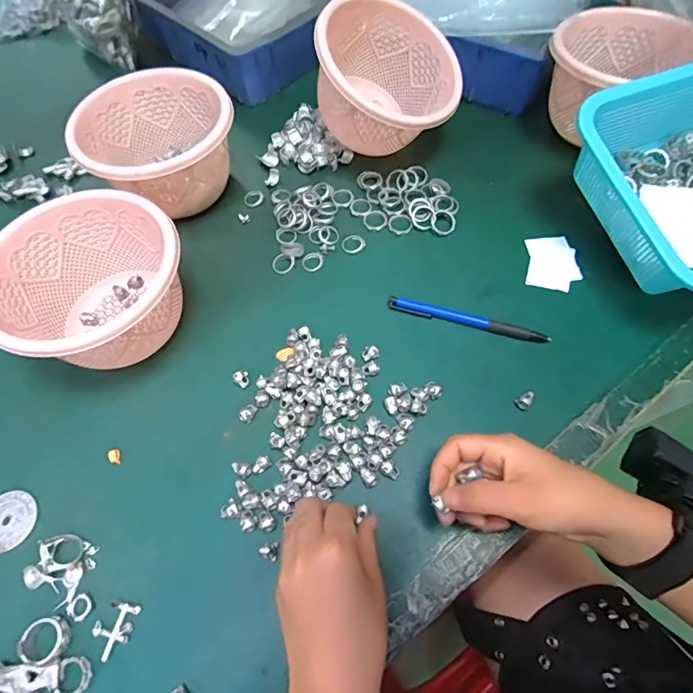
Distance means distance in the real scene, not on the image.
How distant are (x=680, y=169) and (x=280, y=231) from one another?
1.253 feet

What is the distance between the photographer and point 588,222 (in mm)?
423

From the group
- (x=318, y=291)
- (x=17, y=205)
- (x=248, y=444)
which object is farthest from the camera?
(x=17, y=205)

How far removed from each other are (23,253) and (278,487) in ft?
0.93

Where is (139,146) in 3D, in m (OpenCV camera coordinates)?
(-0.224, -0.216, 0.481)

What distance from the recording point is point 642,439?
29.9 cm

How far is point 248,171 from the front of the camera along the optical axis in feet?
1.61

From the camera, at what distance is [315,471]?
12.97 inches

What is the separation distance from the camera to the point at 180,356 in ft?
1.29

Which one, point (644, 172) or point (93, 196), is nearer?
point (93, 196)

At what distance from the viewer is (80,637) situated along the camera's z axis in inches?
11.51

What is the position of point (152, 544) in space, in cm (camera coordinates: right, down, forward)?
(-14.1, 14.4, 32.4)

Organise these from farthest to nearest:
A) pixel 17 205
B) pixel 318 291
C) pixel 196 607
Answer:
pixel 17 205, pixel 318 291, pixel 196 607

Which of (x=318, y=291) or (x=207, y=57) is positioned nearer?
(x=318, y=291)

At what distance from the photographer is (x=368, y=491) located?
1.080 ft

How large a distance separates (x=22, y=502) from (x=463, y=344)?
371 millimetres

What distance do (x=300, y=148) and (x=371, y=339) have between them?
0.791 ft

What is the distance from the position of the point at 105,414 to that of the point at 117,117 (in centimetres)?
30.4

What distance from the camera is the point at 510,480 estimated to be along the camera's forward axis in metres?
0.28

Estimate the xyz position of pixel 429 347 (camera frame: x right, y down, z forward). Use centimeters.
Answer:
(7.2, 0.1, 38.8)

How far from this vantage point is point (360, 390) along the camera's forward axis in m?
0.36

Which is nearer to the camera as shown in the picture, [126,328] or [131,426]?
[126,328]

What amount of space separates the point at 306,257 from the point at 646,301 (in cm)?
31.0
